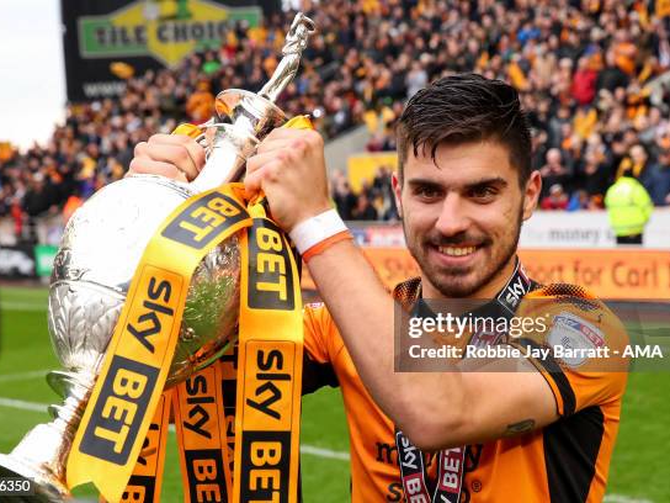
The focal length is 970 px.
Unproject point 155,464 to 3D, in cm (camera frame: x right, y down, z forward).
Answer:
(-34, 40, 182)

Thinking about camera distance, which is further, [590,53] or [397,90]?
[397,90]

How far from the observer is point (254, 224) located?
1.58 meters

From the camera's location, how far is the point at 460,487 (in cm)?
172

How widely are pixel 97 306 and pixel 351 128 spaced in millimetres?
17635

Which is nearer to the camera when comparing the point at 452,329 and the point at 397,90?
the point at 452,329

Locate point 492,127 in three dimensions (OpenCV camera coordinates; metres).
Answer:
(0.27, -0.22, 1.69)

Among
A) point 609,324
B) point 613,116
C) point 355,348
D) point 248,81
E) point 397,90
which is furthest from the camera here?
point 248,81

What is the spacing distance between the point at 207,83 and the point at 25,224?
220 inches

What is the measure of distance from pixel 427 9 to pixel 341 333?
18.5 metres

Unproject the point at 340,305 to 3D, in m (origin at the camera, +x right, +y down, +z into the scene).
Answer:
(0.01, 0.08, 1.48)

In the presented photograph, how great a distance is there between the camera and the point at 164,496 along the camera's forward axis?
5.24m

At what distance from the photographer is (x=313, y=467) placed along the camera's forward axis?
5675 millimetres

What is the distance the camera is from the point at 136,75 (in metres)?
30.8

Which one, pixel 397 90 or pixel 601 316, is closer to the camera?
pixel 601 316

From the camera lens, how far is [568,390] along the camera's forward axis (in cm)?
165

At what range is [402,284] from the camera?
208 cm

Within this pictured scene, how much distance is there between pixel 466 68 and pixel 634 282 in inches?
296

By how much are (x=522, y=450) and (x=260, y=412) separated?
1.54ft

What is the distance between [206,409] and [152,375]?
1.35 ft

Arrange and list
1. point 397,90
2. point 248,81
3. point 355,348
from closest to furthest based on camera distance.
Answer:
point 355,348 < point 397,90 < point 248,81

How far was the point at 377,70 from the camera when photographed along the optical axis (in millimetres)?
18555

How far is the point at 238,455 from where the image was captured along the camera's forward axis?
1.61 m
